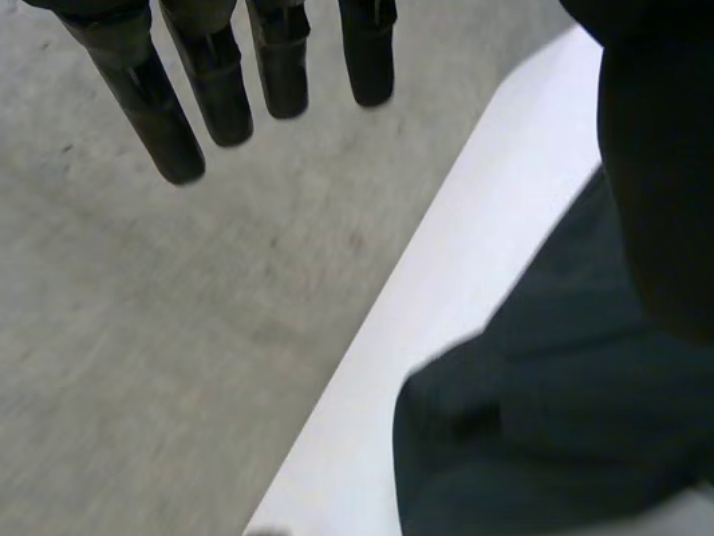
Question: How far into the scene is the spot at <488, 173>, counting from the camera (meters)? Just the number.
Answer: 0.704

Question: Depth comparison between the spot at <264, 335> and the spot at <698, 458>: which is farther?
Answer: spot at <264, 335>

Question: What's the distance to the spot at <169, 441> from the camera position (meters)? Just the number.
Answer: 0.620

